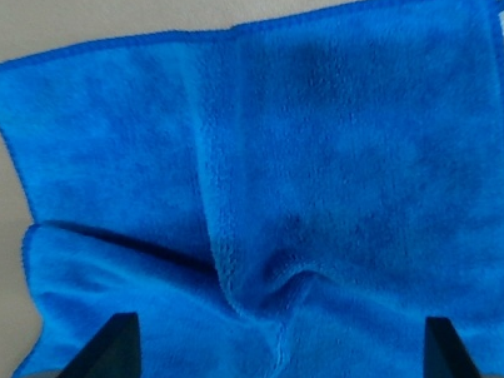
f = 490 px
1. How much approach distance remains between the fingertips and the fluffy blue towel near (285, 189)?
roughly 0.078 m
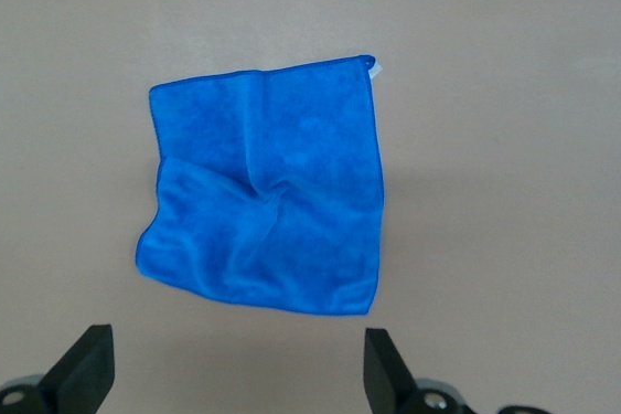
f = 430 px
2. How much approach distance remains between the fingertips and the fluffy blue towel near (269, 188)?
roughly 0.303 m
